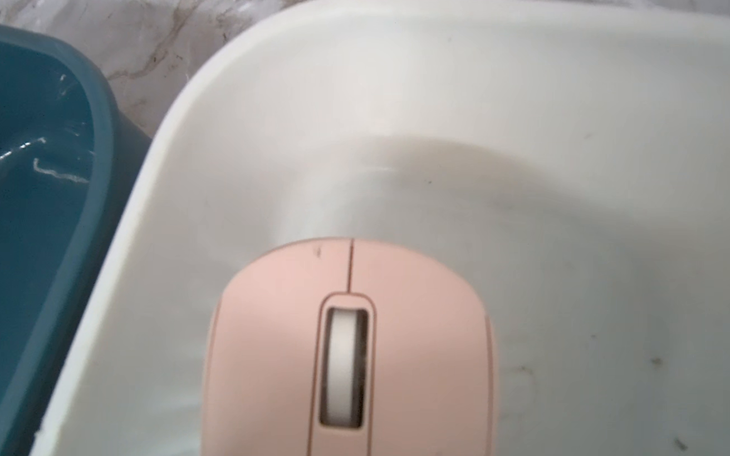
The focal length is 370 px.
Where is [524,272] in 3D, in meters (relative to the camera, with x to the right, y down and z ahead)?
(0.052, 0.014, 0.127)

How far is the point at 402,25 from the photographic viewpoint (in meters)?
0.092

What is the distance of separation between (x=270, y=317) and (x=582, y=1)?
164 millimetres

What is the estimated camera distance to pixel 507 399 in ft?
0.387

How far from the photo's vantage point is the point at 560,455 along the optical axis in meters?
0.111

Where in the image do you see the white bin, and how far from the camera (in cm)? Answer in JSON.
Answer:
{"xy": [625, 153], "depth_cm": 10.0}

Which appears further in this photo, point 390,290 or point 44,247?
point 44,247

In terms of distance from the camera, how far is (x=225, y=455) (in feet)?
0.209

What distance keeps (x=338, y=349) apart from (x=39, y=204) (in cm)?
19.4

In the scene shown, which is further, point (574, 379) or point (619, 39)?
point (574, 379)

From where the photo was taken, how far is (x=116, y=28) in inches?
7.95

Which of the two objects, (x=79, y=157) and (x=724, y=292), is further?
(x=79, y=157)

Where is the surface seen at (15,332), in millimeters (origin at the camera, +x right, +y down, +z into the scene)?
(-163, 46, 161)

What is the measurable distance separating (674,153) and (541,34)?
4.2cm

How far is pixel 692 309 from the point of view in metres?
0.111

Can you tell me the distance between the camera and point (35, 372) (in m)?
0.081

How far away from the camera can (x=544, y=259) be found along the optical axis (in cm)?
12.6
